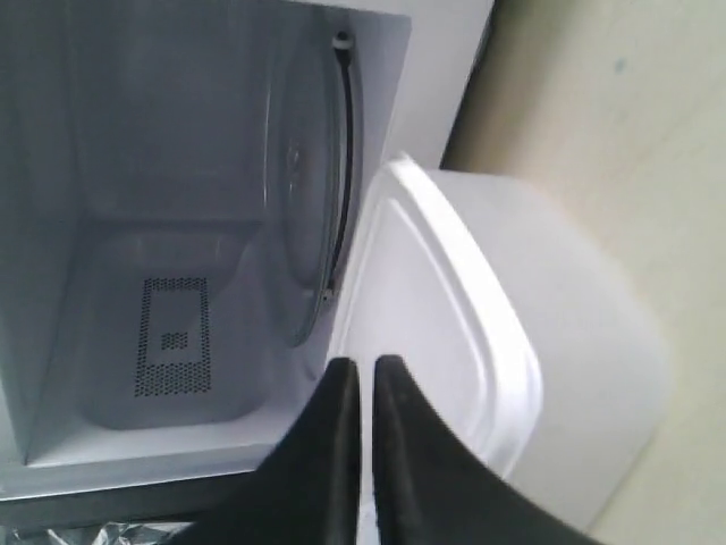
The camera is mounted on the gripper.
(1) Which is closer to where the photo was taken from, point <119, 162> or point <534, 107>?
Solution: point <534, 107>
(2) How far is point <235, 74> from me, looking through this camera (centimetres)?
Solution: roughly 49.5 cm
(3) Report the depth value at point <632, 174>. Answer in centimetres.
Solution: roughly 18.6 cm
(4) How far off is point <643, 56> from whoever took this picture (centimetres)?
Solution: roughly 18.3 cm
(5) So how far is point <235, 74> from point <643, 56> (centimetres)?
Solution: roughly 38.3 cm
